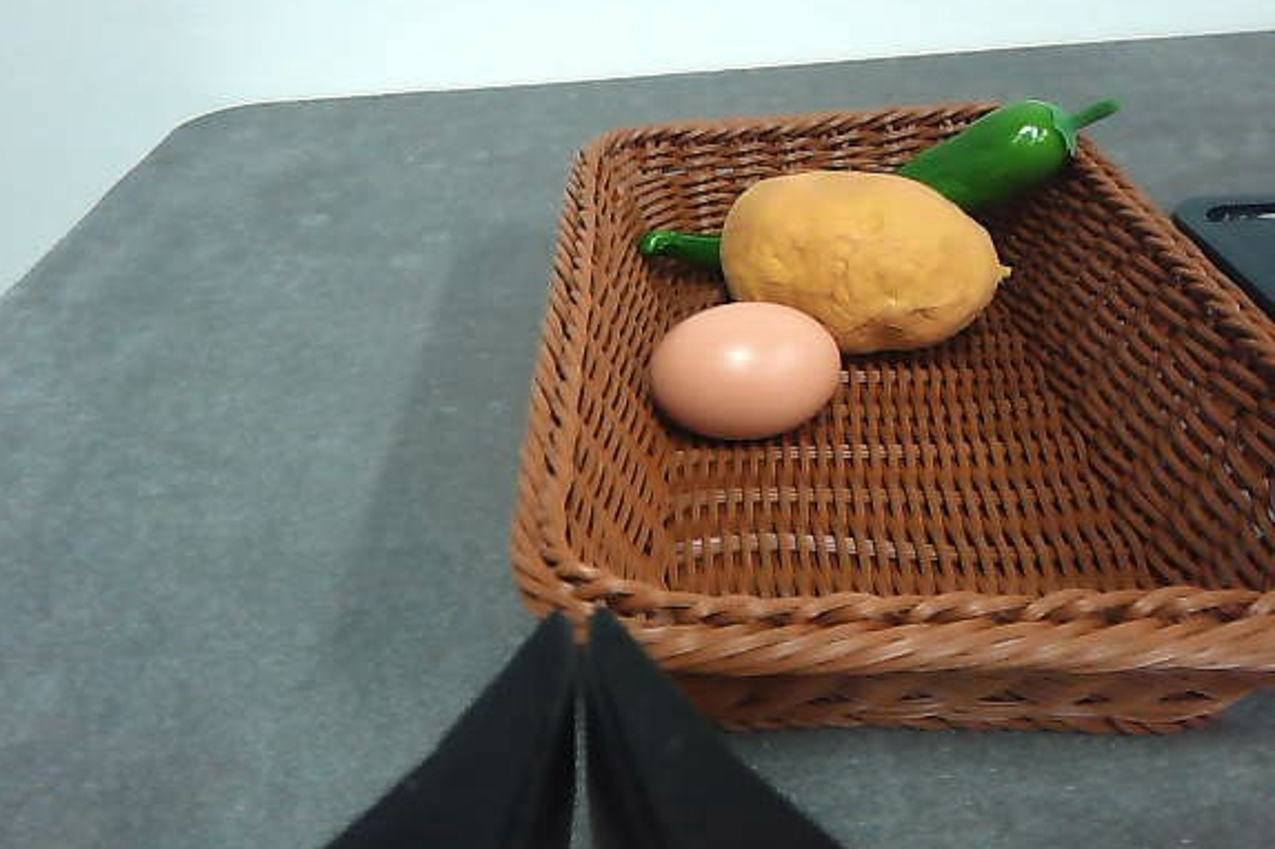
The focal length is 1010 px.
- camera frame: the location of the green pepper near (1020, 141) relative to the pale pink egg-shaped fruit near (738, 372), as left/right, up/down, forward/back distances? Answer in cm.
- 11.0 centimeters to the right / 8.4 centimeters up / 6.0 centimeters forward
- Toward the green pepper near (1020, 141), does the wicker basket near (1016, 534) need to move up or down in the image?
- Up
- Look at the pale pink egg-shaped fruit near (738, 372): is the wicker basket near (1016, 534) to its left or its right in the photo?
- Right
